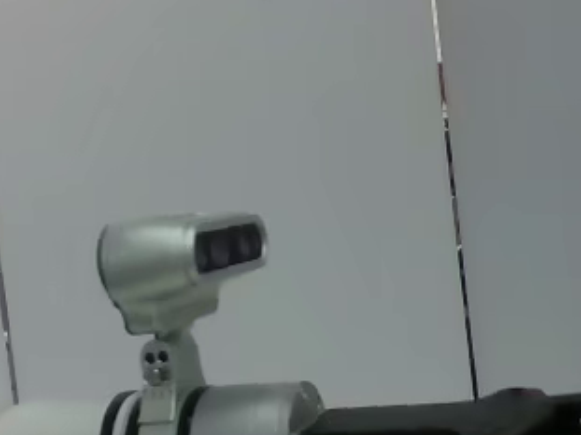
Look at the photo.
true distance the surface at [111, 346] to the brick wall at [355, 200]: not in frame
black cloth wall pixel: black cloth wall not visible
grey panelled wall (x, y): [253, 45]
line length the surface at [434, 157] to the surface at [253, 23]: 21 centimeters
